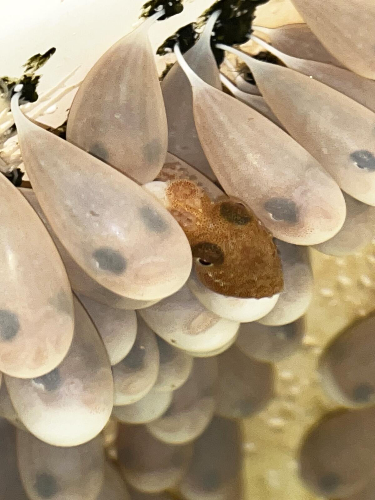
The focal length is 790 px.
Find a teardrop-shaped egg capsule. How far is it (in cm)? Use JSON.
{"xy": [104, 217], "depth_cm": 4.6}
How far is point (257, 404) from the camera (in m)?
0.058
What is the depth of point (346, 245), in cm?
6.1
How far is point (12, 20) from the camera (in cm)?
4.7
